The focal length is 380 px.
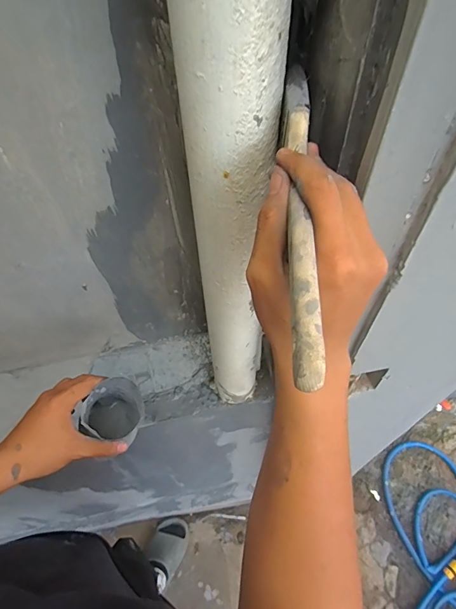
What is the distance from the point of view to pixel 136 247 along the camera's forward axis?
53.2cm

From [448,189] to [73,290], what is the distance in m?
0.501

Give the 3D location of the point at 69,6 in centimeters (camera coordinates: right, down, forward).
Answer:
(-12.5, -23.5, 30.2)

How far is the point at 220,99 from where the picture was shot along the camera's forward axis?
0.245 metres

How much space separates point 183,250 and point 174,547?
1.131m

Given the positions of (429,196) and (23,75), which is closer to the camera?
(429,196)

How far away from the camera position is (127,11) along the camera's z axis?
315 millimetres

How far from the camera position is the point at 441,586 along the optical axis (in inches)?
48.03

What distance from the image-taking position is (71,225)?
479 millimetres

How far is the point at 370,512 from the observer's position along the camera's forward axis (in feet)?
4.433

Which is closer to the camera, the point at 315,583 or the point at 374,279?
the point at 374,279

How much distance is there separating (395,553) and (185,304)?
4.005 ft

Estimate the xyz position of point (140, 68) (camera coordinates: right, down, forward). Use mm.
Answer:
(-81, -216, 351)

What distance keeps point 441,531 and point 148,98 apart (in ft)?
5.188

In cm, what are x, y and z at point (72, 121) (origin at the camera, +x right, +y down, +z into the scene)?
(-15.3, -18.0, 37.7)

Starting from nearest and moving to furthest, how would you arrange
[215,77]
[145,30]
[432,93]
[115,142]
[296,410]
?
[432,93]
[215,77]
[296,410]
[145,30]
[115,142]

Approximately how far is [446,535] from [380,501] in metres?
0.226

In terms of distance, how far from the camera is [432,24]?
0.171 metres

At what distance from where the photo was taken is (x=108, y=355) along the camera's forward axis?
0.744 meters

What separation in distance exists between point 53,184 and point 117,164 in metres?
0.075

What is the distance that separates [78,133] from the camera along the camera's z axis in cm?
38.9

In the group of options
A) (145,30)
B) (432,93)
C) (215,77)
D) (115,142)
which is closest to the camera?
(432,93)

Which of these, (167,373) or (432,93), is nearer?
(432,93)
